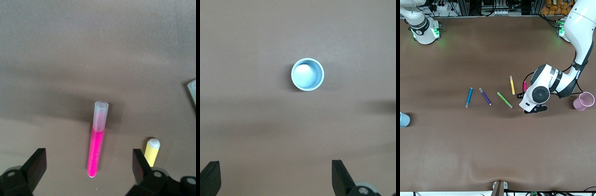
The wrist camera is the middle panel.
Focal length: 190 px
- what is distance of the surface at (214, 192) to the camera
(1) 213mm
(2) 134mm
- 2
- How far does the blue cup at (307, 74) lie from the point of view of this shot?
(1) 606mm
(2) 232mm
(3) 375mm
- 1
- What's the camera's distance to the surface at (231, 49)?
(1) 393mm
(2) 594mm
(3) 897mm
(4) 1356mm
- 2
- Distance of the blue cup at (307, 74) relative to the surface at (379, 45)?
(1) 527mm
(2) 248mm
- 2
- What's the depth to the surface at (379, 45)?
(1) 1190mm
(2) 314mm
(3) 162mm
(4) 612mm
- 4
